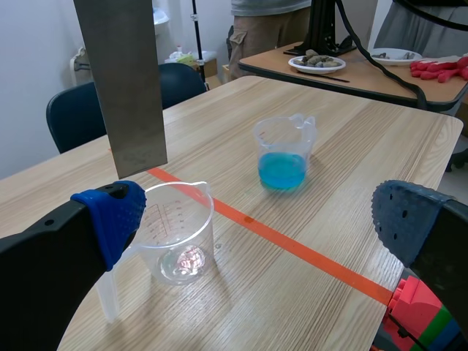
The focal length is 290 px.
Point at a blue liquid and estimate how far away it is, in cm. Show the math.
Position in the image: (281, 170)
Opposite edges: (259, 170), (306, 170)
Size in pixels = 306 - 259 = 47 px
Actual size ≈ 7.1 cm
Distance = focal length · actual size / size in pixels = 290 · 7.1 / 47 = 43.8 cm
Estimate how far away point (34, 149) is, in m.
2.009
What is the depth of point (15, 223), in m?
0.412
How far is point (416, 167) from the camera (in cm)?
47.9
